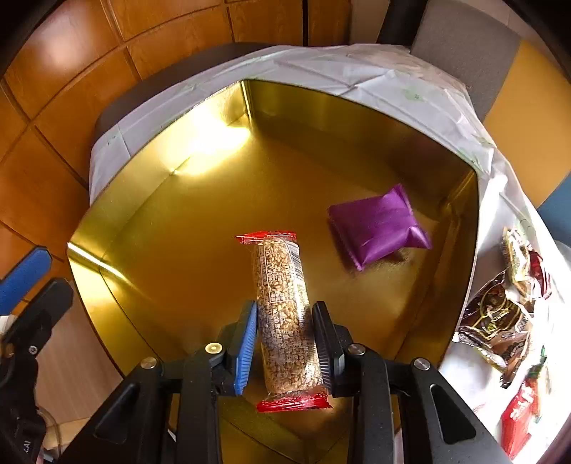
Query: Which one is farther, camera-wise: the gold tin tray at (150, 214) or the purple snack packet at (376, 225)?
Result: the gold tin tray
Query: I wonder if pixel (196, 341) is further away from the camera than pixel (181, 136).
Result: no
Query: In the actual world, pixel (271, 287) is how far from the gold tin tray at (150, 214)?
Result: 6.2 inches
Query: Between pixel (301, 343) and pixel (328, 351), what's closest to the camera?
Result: pixel (328, 351)
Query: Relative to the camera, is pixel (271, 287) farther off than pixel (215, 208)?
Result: no
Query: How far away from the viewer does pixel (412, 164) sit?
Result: 6.8 inches
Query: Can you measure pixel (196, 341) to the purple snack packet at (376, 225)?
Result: 5.8 inches
